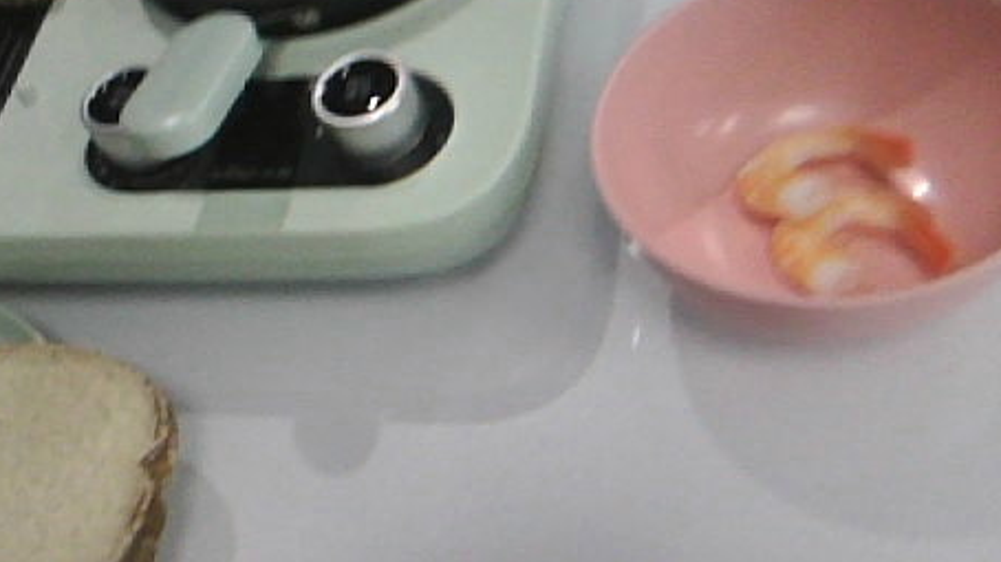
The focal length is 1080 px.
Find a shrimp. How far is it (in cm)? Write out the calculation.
Location: (777, 186)
Opposite edges: (740, 200), (889, 134)
Apparent size = sqrt((889 - 740)^2 + (200 - 134)^2) = 163 px
True size ≈ 4.9 cm
Depth = focal length * true size / apparent size = 1080 * 4.9 / 163 = 32.5 cm
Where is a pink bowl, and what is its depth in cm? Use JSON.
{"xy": [909, 49], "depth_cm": 33.5}
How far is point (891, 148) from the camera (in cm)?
34.1
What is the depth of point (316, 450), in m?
0.37
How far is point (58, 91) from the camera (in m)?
0.40
